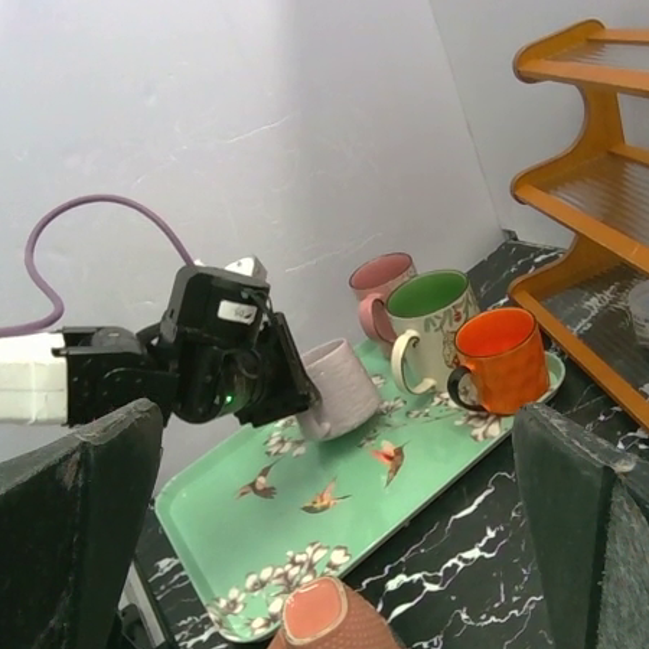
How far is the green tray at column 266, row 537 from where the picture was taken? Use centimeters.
around 65.5 centimeters

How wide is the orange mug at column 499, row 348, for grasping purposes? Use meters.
around 0.089 meters

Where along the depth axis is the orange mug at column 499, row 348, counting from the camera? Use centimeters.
around 66.8 centimeters

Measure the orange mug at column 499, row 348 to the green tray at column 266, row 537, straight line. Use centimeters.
around 31.7 centimeters

